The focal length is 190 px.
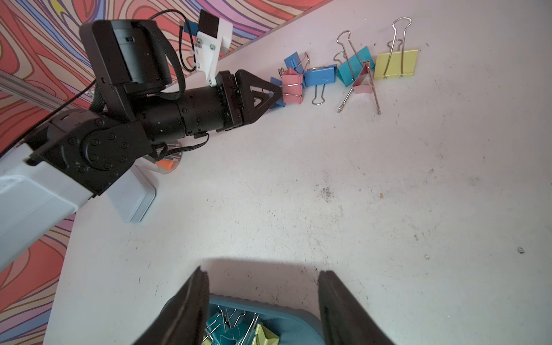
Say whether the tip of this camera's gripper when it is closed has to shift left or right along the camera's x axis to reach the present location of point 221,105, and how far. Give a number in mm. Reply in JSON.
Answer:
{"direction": "left", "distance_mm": 63}

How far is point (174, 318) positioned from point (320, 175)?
0.887 feet

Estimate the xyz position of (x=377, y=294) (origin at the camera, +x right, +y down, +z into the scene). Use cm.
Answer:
(13.4, 13.8, 23.4)

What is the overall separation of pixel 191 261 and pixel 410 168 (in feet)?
1.247

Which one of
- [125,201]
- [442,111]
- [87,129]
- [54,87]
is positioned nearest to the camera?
[87,129]

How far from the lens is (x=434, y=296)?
0.213m

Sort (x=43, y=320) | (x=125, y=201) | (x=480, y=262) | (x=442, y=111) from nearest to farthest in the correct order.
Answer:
1. (x=480, y=262)
2. (x=442, y=111)
3. (x=125, y=201)
4. (x=43, y=320)

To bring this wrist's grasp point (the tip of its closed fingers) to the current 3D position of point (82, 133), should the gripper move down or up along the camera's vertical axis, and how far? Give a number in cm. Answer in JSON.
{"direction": "up", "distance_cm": 8.4}

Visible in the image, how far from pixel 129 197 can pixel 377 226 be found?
49.3cm

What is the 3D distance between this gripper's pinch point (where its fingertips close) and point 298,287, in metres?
0.206

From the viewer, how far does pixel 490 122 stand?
9.39 inches

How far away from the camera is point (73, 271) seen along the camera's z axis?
49.3 cm

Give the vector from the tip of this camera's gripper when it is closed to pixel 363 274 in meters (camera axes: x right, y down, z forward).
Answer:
(0.122, 0.070, 0.150)

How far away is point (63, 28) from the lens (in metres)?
0.454

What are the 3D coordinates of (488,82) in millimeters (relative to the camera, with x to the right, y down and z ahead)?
(289, -110, 252)

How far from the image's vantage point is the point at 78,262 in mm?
494

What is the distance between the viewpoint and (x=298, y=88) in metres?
0.342

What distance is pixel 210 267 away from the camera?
0.336 meters

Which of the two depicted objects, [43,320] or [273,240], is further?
[43,320]

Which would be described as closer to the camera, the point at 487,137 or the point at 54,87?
the point at 487,137

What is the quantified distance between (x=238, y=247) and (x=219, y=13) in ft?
1.563

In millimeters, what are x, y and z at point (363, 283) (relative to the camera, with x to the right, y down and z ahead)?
(121, 130, 243)

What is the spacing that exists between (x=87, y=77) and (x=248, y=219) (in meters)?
0.639

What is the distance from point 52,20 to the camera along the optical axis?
43.9 cm

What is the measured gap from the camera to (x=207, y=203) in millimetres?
381

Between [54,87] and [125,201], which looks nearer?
[125,201]

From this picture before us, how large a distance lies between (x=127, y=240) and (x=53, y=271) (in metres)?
0.305
